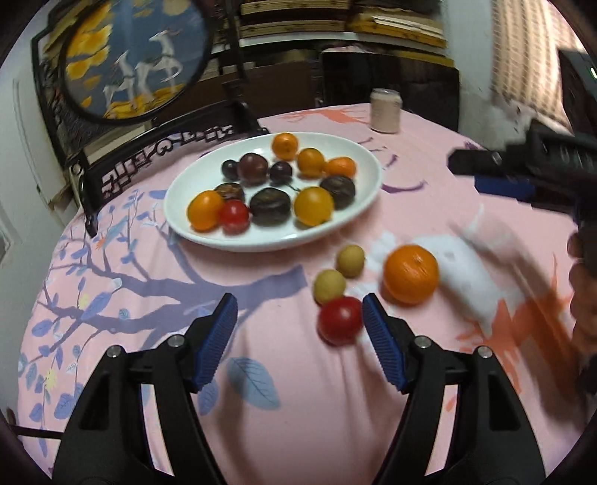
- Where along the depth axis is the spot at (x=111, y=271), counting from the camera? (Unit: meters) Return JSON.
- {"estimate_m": 0.205}
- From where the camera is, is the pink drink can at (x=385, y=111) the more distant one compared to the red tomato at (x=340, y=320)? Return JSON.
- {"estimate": true}
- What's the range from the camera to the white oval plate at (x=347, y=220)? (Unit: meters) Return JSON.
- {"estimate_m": 0.177}
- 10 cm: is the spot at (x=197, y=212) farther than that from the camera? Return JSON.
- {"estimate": true}
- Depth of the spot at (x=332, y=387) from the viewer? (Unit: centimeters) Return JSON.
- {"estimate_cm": 11.8}
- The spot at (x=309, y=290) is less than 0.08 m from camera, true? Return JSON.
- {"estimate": false}
